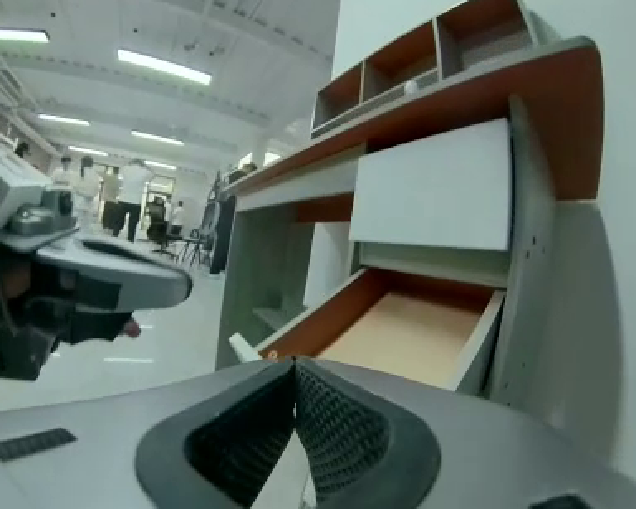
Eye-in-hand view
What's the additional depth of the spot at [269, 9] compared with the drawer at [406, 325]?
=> 58.9 inches
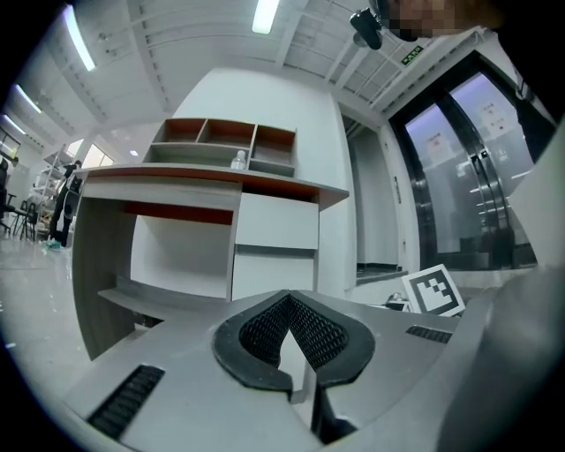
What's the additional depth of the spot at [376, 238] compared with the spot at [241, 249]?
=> 57.2 inches
